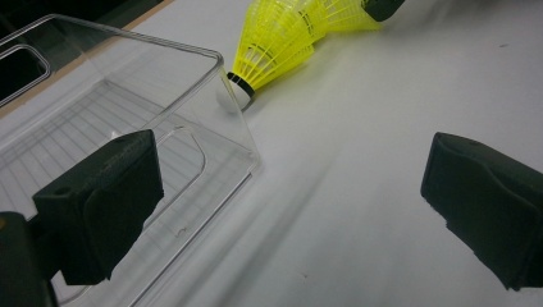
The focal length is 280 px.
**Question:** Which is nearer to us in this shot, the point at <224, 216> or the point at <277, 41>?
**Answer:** Looks like the point at <224, 216>.

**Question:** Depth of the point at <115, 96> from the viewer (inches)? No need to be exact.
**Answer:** 11 inches from the camera.

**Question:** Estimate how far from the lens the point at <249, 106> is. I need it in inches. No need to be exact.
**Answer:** Around 9 inches.

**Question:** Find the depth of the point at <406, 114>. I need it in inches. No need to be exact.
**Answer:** 7 inches or so.

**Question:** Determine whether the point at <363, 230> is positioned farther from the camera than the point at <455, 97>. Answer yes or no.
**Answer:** No.

